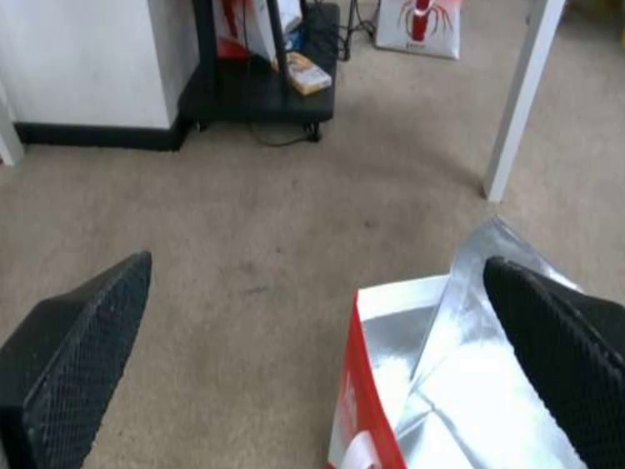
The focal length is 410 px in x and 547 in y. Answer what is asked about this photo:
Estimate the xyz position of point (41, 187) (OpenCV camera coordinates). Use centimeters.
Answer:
(-67.1, -8.7, 94.6)

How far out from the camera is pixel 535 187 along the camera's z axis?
0.996m

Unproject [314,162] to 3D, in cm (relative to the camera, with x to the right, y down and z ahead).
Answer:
(0.3, -13.8, 104.1)

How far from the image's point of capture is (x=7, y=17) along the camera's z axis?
901 millimetres

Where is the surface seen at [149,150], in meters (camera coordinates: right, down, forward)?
(-0.437, -0.169, 1.055)

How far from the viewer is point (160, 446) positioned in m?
0.566

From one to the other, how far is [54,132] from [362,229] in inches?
33.19

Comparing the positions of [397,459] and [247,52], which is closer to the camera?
[397,459]

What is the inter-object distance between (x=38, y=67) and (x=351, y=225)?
828mm

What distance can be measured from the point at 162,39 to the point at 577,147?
3.573ft

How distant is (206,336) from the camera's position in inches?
27.43

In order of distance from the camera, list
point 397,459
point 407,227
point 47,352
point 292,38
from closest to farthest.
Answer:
point 47,352 → point 397,459 → point 407,227 → point 292,38

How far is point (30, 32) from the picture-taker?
3.009 feet

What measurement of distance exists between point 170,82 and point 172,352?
1.912 ft

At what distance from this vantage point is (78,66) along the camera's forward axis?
955 millimetres

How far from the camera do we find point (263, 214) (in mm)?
909

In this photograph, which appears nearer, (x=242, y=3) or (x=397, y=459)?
(x=397, y=459)

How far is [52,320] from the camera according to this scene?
0.265 feet

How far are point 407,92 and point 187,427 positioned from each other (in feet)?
3.312

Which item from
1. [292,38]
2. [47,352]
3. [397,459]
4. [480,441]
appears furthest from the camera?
[292,38]

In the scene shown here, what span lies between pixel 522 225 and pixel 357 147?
0.411 meters

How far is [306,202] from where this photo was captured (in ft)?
3.083

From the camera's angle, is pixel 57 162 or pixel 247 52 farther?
pixel 247 52
